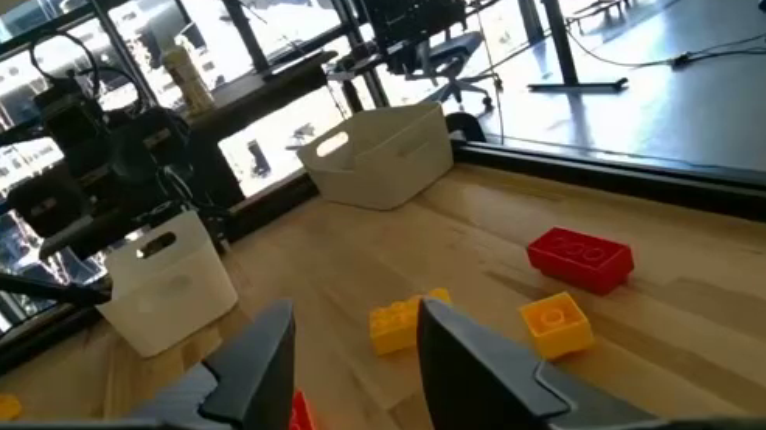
Suppose two grippers wait at opposite side edges of the image. Which one, right or left, has the longer reach to the red block at (589,261)?
(a) left
(b) right
Answer: (a)
What sign is the red block at (589,261)'s horizontal offset from centre if leftward counts as positive, positive or negative?
(a) positive
(b) negative
Answer: (b)
